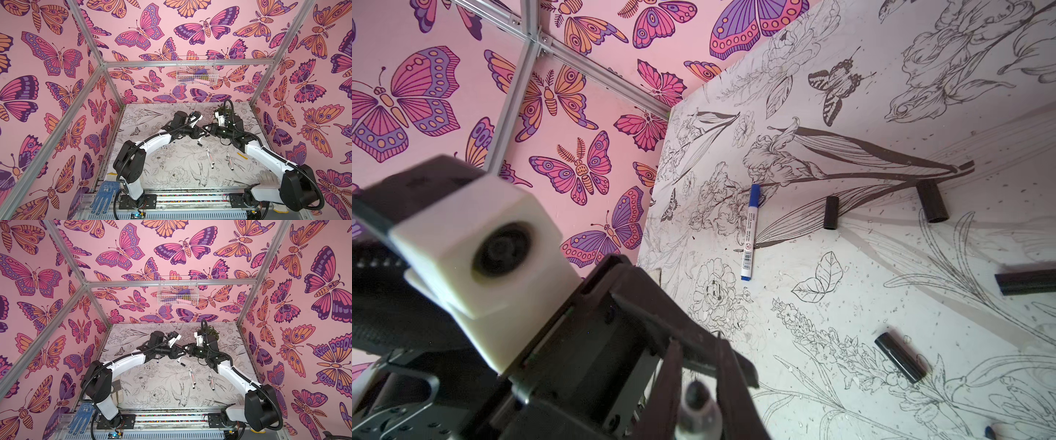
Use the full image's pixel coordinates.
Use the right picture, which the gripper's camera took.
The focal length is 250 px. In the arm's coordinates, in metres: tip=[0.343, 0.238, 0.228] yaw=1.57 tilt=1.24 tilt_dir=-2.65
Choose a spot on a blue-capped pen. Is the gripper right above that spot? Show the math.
Blue-capped pen: pixel (749, 232)
Where the gripper would land: (898, 359)
Gap right in the image ≈ -0.135 m
Gap up in the image ≈ 0.159 m
Image right, in the arm's axes = (cos(yaw), sin(yaw)) = (cos(1.57), sin(1.57)) = (0.001, 1.000)
Image up, in the arm's axes = (-sin(yaw), cos(yaw)) = (-1.000, 0.001)
Move = gap right * image right + gap up * image up = -0.135 * (0.001, 1.000) + 0.159 * (-1.000, 0.001) = (-0.159, -0.135) m
Goal = tip + move = (0.343, 0.238) + (-0.159, -0.135) = (0.184, 0.103) m
Distance to move = sqrt((-0.159)^2 + (-0.135)^2) = 0.209 m
Lined up (within 0.02 m)? 0.209 >= 0.02, so no
